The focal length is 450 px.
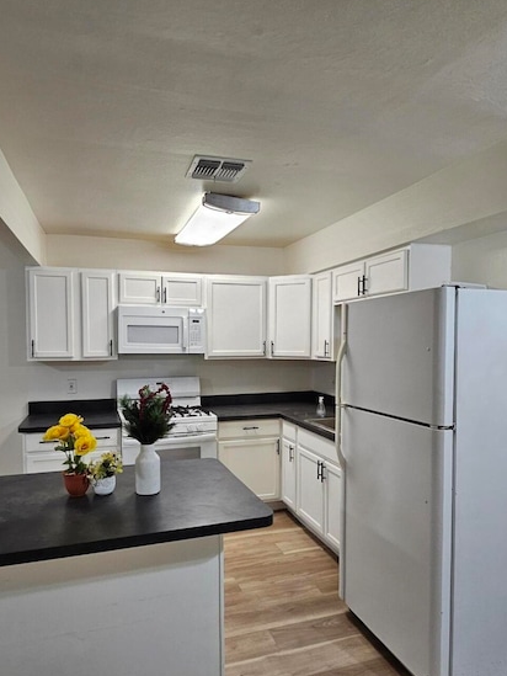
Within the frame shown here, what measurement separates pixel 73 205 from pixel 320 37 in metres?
2.18

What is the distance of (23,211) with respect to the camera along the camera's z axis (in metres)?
2.84

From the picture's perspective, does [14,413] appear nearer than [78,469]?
No

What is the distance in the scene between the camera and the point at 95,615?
160 centimetres

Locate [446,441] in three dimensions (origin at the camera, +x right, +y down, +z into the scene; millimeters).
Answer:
(791, 429, 1893)

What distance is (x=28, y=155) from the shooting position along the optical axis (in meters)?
2.24

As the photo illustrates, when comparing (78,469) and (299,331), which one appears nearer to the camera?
(78,469)

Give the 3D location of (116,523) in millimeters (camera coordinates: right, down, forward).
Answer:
(-493, 666, 1584)

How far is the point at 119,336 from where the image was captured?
12.0ft

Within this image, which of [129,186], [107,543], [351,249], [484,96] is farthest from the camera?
[351,249]

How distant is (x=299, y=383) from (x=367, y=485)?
236 centimetres

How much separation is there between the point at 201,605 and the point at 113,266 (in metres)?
3.11

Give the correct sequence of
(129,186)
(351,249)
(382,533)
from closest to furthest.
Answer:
(382,533) → (129,186) → (351,249)

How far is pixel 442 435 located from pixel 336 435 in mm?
861

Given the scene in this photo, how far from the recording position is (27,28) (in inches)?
52.9

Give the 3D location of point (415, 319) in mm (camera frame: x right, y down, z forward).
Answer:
(709, -79, 2030)

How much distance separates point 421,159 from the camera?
2.42 meters

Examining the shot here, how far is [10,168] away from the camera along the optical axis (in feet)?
7.81

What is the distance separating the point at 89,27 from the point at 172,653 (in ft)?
7.11

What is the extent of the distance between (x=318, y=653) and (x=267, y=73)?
2.59 m

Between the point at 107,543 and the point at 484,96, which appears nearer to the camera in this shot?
the point at 107,543

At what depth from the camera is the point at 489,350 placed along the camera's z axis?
196 centimetres

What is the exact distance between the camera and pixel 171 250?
4.27 meters
